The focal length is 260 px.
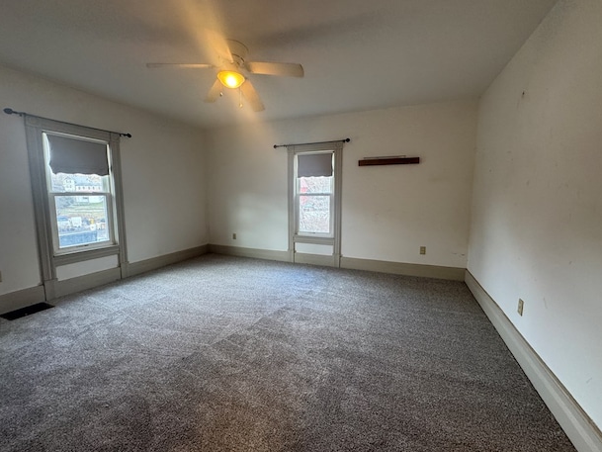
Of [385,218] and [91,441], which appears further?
[385,218]

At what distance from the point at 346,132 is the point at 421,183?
140 centimetres

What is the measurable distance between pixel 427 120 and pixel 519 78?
1444 mm

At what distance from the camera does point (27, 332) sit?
2.32 meters

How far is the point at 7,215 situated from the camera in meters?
2.69

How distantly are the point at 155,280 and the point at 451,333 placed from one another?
371 centimetres

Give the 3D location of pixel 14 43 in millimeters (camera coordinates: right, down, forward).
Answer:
(-2442, -1560, 2175)

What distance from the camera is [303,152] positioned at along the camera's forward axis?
444 centimetres

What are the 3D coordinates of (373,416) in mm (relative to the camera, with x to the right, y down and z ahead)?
(405, 1068, 1481)

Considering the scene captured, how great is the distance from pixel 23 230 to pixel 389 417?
12.8 feet

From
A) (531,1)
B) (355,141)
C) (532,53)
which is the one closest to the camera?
(531,1)

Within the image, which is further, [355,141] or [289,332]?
[355,141]

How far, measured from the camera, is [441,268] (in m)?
3.81

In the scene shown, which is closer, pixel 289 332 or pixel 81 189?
pixel 289 332

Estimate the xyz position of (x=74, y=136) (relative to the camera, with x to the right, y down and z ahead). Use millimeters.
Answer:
(-2828, -1115, 3216)

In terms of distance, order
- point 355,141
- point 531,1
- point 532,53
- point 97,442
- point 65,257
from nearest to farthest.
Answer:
point 97,442 → point 531,1 → point 532,53 → point 65,257 → point 355,141

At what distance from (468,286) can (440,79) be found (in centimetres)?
258

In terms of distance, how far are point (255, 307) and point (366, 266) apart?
2075 millimetres

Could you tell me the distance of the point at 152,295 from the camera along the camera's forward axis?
126 inches

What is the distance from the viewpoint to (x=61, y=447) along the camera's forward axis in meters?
1.29

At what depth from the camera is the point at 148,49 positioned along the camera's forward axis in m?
2.29

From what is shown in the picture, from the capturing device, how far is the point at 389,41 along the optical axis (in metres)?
2.16

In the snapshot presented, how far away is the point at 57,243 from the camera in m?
3.13
